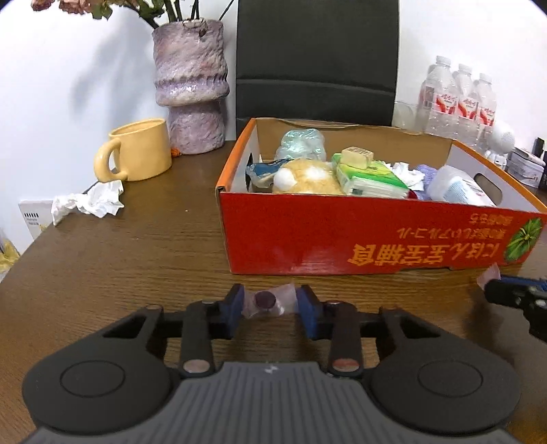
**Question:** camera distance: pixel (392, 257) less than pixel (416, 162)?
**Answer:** Yes

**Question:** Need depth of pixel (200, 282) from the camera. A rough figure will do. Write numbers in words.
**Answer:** Nineteen centimetres

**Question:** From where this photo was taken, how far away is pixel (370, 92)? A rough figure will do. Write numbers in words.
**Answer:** Thirty-four centimetres

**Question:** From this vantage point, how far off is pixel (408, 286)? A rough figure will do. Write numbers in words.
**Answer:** Eighteen centimetres

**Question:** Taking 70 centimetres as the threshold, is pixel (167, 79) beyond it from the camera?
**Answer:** No

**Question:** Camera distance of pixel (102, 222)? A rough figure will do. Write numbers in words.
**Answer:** Twenty-five centimetres

